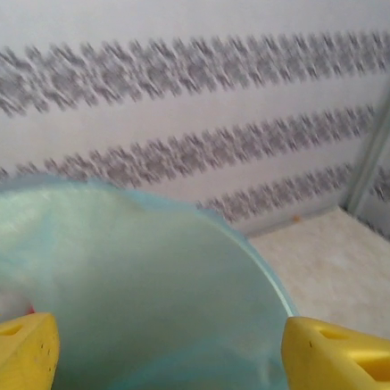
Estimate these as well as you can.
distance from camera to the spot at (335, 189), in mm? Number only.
841
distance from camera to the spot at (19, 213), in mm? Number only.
273
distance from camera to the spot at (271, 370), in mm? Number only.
179
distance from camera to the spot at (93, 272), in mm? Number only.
315
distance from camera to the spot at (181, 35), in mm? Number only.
449
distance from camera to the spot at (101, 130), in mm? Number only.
454
